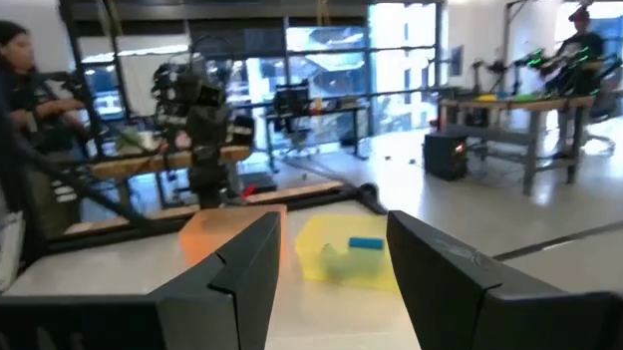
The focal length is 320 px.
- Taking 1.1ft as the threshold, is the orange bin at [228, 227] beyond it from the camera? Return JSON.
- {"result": true}
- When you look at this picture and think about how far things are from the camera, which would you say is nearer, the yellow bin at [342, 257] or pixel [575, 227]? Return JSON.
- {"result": "yellow bin at [342, 257]"}
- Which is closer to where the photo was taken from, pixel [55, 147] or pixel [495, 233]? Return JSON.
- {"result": "pixel [55, 147]"}
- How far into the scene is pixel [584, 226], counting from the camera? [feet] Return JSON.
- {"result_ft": 7.8}
